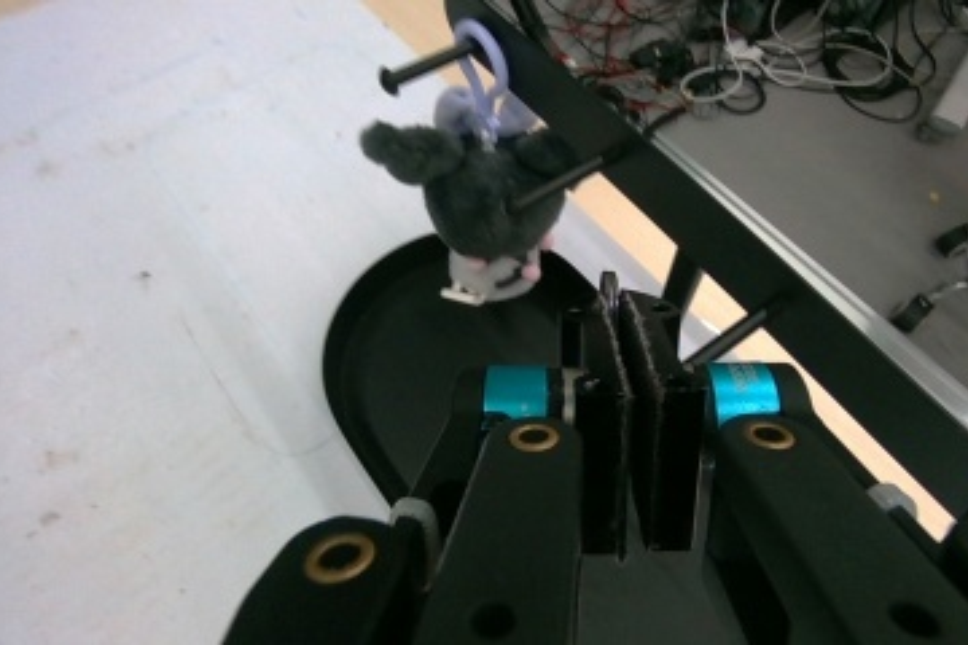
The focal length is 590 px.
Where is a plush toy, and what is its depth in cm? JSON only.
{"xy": [471, 170], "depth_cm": 24.2}
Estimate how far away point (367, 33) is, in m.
0.47
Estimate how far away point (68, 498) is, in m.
0.30
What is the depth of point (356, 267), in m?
0.37
